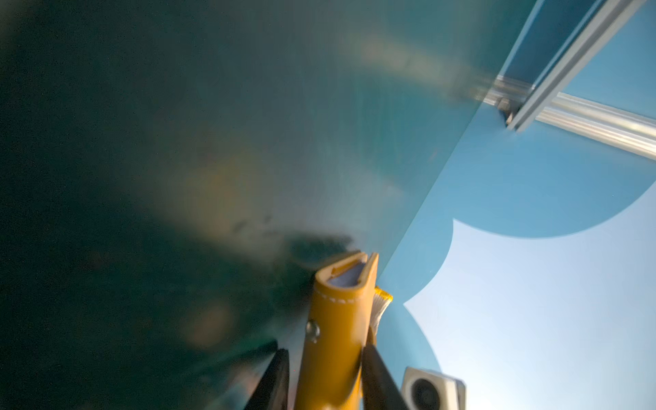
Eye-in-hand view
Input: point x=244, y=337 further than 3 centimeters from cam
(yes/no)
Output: Yes.
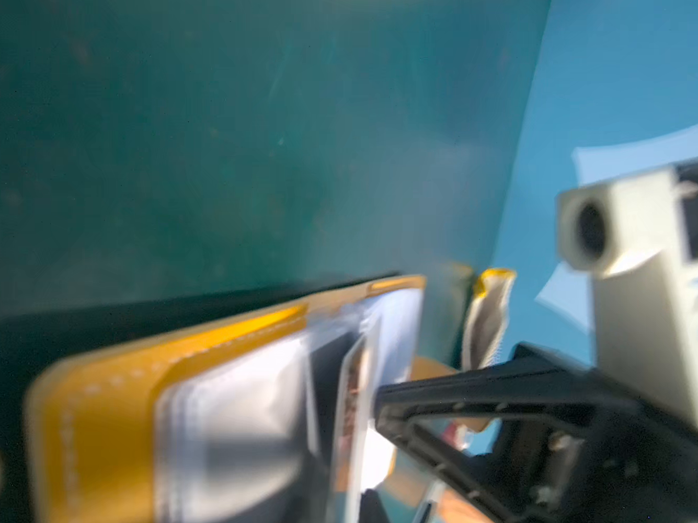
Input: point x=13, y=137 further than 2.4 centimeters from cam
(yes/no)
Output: Yes.
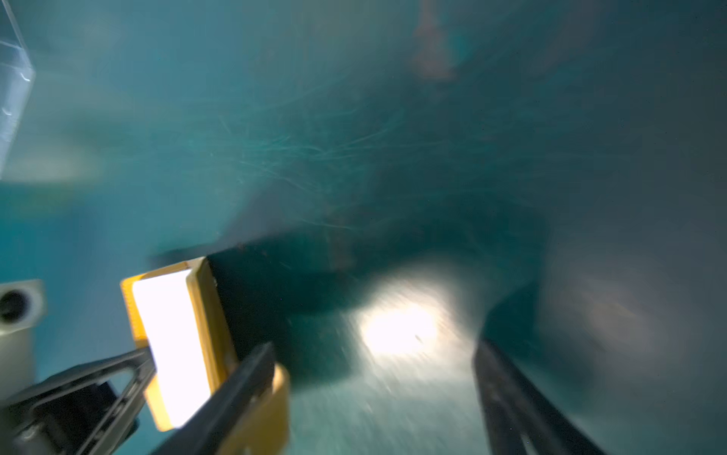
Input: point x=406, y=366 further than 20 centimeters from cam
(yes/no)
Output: No.
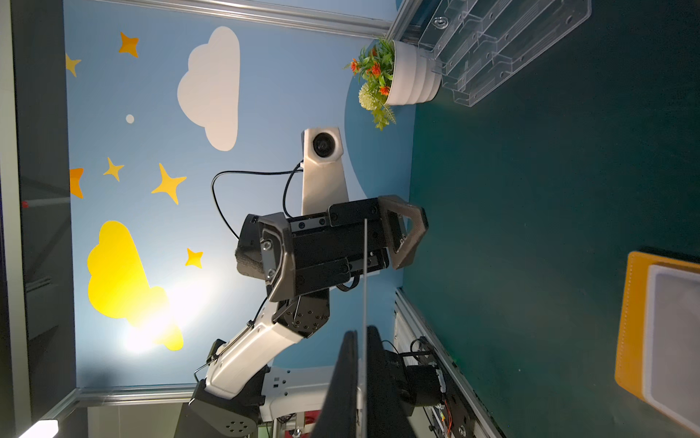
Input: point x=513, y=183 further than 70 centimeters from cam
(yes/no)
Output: No.
